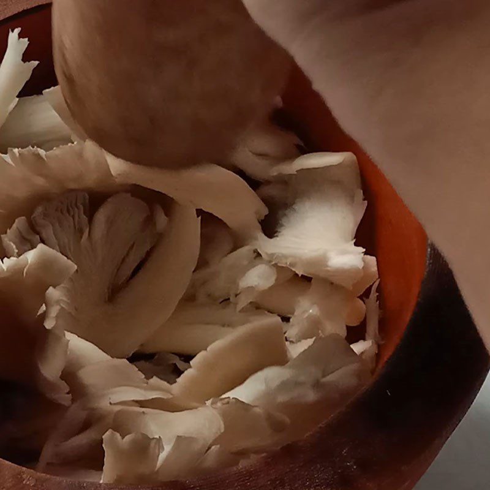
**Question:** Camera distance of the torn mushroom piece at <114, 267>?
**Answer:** About 355 millimetres.

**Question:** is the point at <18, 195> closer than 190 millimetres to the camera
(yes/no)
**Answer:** No.

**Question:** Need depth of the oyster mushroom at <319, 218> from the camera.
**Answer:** About 379 millimetres.

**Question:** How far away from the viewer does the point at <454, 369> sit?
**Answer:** About 298 millimetres.

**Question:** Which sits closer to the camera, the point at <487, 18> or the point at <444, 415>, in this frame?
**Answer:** The point at <487, 18>.

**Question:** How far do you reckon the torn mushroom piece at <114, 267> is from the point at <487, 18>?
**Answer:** About 180 millimetres.

